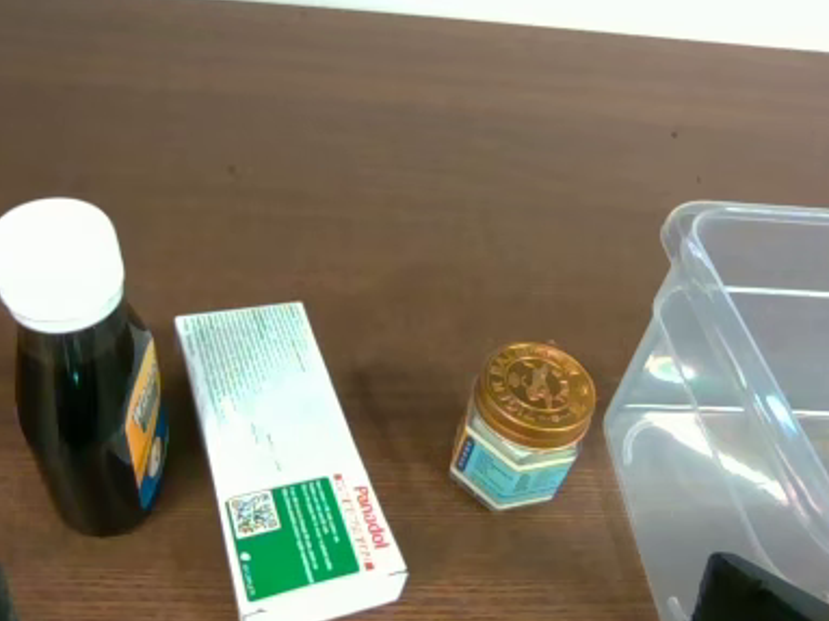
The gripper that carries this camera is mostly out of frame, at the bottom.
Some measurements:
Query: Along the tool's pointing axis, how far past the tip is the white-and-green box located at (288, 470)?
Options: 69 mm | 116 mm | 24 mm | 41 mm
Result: 116 mm
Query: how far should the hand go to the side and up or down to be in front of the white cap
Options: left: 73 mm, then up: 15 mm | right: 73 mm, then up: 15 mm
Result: left: 73 mm, then up: 15 mm
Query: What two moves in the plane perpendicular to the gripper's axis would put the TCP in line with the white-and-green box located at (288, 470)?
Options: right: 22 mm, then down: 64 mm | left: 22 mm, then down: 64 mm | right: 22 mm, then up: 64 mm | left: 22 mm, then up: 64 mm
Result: left: 22 mm, then down: 64 mm
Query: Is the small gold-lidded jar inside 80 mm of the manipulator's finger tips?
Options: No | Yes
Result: No
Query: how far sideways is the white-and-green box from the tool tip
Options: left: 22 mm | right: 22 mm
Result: left: 22 mm
